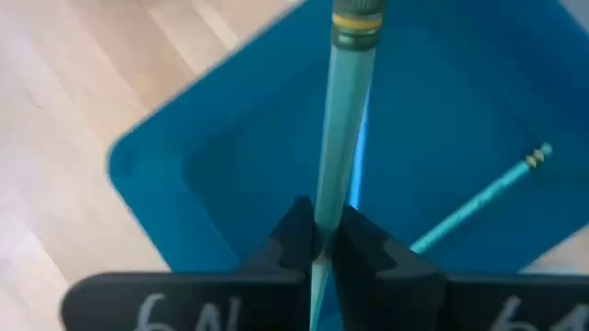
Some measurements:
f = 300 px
Query: How far away does the teal pencil at (345, 119) sit from the point where this was shot?
[a] 6.3 cm
[b] 3.5 cm
Result: [a] 6.3 cm
Query: Any idea how far the teal pencil at (345, 119) is from point (452, 187)?
[a] 173.7 cm
[b] 19.0 cm
[c] 83.0 cm
[d] 39.7 cm
Result: [b] 19.0 cm
Query: I want the depth gap: how far behind point (202, 296) is point (61, 297)?
[a] 21.0 cm
[b] 35.3 cm
Result: [a] 21.0 cm
Query: What distance is point (452, 187) from the camera at?
[a] 21.9 cm
[b] 36.2 cm
[c] 13.2 cm
[d] 59.7 cm
Result: [a] 21.9 cm
Query: What's the depth to point (541, 245)?
[a] 7.9 cm
[b] 4.8 cm
[c] 12.9 cm
[d] 21.1 cm
Result: [d] 21.1 cm
Query: If I drew a straight line from point (439, 38) to point (202, 296), how long would it be?
[a] 5.7 cm
[b] 12.0 cm
[c] 2.7 cm
[d] 25.1 cm
Result: [d] 25.1 cm
Query: If you stretched a string from point (61, 297) straight to point (88, 77), how long would it be?
[a] 18.4 cm
[b] 28.4 cm
Result: [a] 18.4 cm
Query: If you stretched a string from point (541, 245) straight to point (402, 216), how long would it be?
[a] 21.5 cm
[b] 9.9 cm
Result: [b] 9.9 cm
